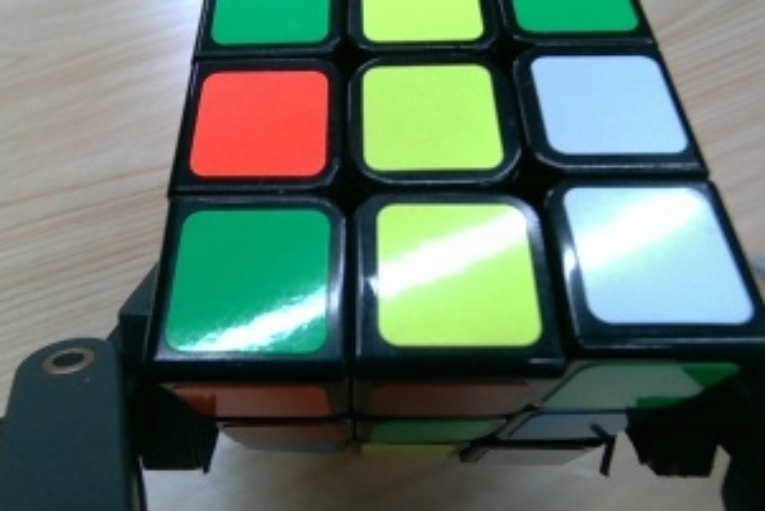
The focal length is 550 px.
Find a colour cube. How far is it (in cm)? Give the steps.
Position in the image: (458, 288)
Edges: (171, 209), (723, 209)
Apparent size = 723 - 171 = 552 px
Actual size ≈ 6.6 cm
Depth = focal length · actual size / apparent size = 550 · 6.6 / 552 = 6.6 cm
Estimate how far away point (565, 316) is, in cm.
5.9
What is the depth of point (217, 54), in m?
0.08
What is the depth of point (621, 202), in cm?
6.5
